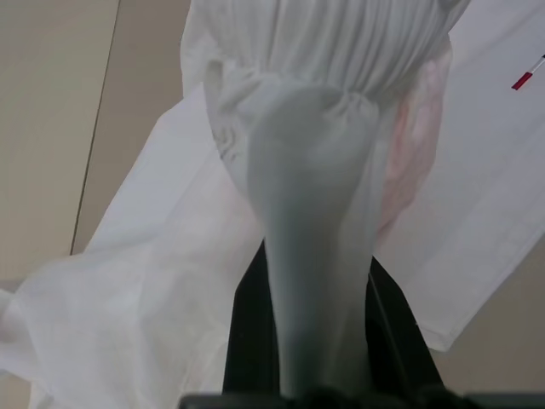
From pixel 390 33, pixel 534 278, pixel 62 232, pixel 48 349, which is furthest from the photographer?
pixel 62 232

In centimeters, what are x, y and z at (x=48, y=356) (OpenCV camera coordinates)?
(-12.8, 8.6, 18.9)

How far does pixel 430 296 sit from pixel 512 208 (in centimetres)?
5.9

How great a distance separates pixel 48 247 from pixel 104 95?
0.452 feet

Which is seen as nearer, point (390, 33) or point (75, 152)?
point (390, 33)

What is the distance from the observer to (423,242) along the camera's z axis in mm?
167

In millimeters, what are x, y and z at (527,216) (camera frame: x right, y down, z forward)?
(122, 5, 157)

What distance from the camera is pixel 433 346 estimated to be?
0.151 metres

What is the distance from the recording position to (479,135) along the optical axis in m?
0.177

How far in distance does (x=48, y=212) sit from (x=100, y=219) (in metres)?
0.055

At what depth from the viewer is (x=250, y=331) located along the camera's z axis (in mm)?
63

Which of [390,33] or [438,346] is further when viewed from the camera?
[438,346]

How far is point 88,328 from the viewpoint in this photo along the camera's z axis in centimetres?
18.5

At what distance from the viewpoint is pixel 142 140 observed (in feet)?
0.845

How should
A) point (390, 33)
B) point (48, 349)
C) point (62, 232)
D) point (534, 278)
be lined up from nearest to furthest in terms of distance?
point (390, 33)
point (534, 278)
point (48, 349)
point (62, 232)

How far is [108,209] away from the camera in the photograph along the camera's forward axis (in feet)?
0.788

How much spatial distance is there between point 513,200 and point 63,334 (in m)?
0.250

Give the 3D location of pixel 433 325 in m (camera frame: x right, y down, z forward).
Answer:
(0.075, 0.055, 0.154)

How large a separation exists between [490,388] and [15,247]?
1.055ft

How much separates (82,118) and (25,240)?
0.368ft

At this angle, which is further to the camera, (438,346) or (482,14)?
(482,14)

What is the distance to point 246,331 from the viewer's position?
63 mm

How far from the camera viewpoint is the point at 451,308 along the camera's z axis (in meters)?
0.154
